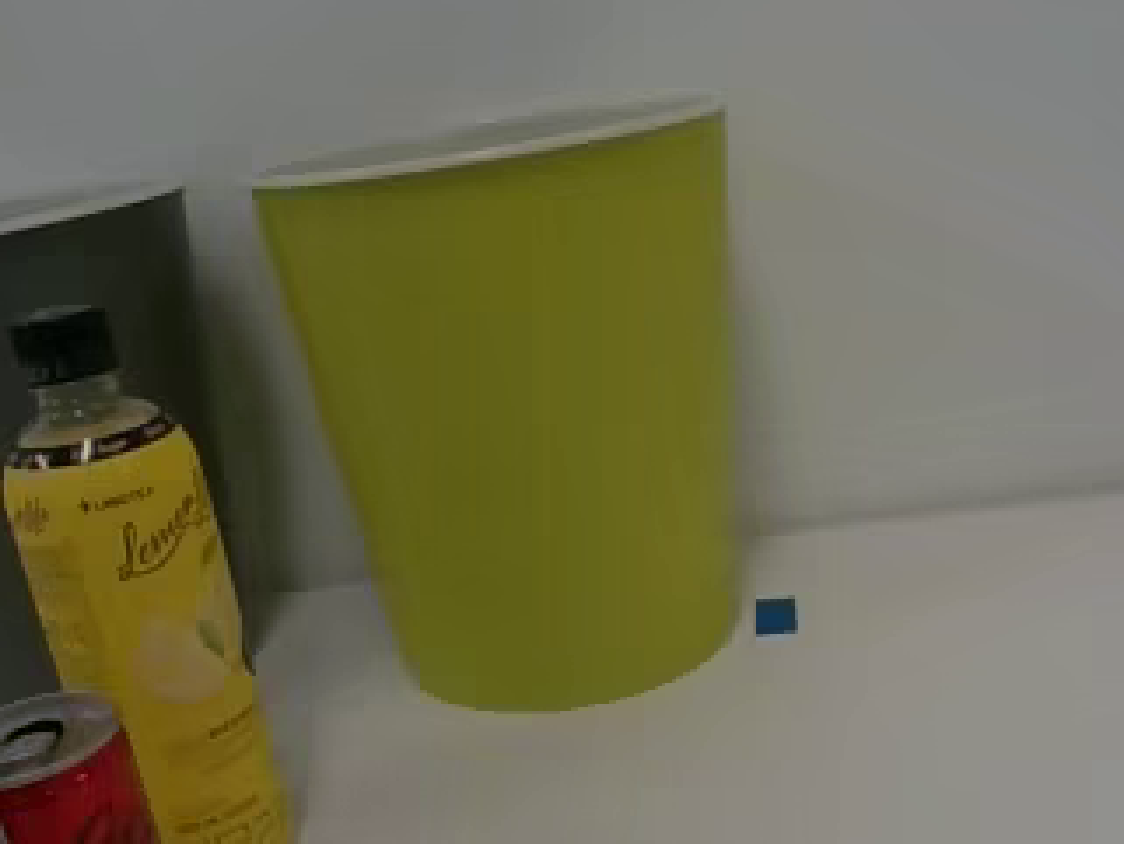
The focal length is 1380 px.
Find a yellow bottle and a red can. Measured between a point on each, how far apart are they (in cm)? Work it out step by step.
Yellow bottle: pixel (117, 541), depth ≈ 43.3 cm
Red can: pixel (61, 803), depth ≈ 36.8 cm
Offset across the image ≈ 7.1 cm
Depth offset = 43.3 - 36.8 = 6.5 cm
Straight-line distance = √(offset across the image² + depth offset²) = √(7.1² + 6.5²) = 9.6 cm
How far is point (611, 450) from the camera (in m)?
0.536
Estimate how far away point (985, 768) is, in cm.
48.9
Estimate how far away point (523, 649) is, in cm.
57.2
